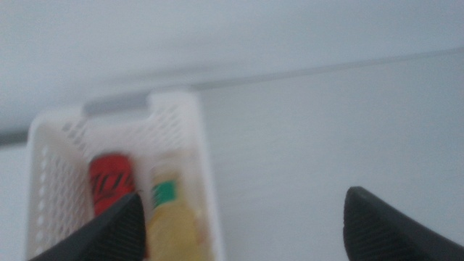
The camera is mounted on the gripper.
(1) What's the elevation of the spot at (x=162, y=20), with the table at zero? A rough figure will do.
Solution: ~0.16 m
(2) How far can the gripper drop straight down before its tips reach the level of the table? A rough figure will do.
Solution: ~0.34 m
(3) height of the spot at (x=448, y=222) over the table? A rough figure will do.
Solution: ~0.00 m
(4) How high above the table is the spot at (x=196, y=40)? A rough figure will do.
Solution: ~0.11 m
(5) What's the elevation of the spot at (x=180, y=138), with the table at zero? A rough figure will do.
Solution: ~0.05 m
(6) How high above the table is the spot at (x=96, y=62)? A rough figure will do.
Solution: ~0.09 m
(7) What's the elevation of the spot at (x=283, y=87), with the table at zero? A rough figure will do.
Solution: ~0.00 m
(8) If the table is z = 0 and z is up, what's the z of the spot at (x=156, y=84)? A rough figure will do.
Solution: ~0.02 m
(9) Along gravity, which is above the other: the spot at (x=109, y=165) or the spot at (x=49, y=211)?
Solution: The spot at (x=49, y=211)
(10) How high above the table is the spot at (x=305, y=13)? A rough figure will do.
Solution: ~0.14 m
